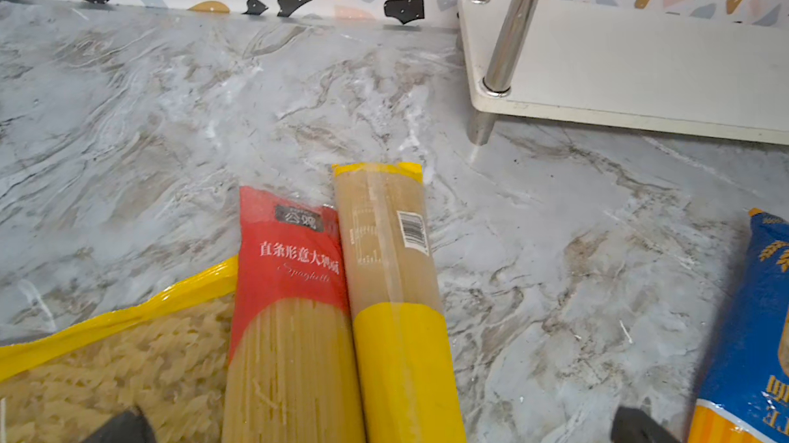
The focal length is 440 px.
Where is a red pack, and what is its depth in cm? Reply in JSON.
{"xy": [290, 356], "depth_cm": 25.9}
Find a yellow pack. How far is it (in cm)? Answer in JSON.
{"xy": [402, 287], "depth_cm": 30.2}
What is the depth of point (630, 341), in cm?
35.3
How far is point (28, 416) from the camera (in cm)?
23.4
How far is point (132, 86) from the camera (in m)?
0.455
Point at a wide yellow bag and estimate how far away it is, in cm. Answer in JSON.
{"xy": [104, 375], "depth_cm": 25.3}
